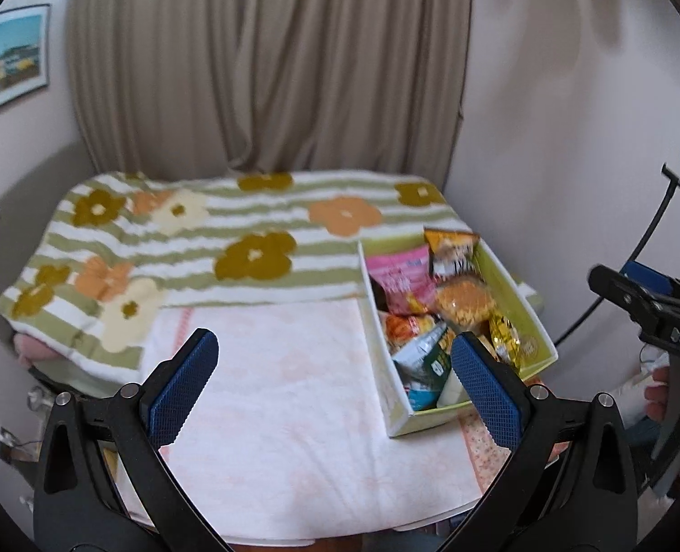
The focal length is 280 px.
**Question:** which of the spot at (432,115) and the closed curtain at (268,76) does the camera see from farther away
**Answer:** spot at (432,115)

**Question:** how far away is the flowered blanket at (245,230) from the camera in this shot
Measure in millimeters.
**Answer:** 1011

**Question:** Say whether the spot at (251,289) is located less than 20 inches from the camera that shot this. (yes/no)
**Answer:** no

